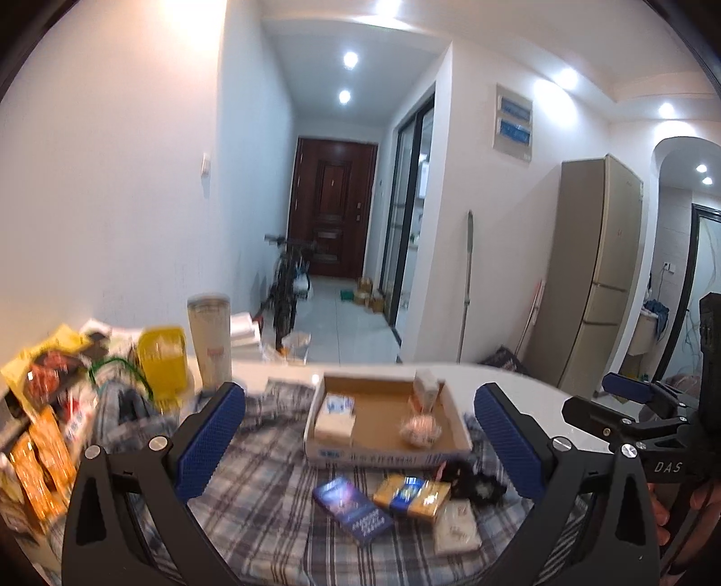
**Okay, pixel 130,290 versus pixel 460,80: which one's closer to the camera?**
Pixel 130,290.

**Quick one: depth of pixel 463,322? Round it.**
5 feet.

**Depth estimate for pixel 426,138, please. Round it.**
7 feet.

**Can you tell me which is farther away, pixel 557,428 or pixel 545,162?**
Pixel 545,162.

